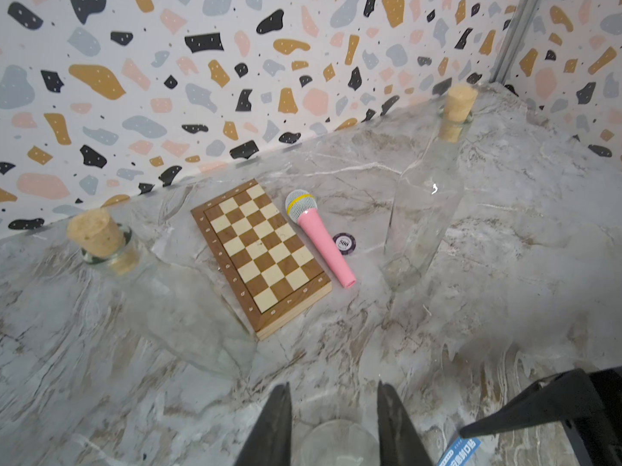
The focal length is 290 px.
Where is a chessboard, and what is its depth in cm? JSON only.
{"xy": [278, 282], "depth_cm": 40.7}
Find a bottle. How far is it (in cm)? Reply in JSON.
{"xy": [431, 185], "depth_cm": 27.9}
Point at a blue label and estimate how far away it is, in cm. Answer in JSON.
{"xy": [459, 452], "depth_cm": 32.5}
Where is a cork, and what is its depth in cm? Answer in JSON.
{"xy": [462, 95], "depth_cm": 22.1}
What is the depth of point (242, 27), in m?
0.452
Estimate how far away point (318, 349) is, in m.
0.388
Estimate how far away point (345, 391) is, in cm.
36.1
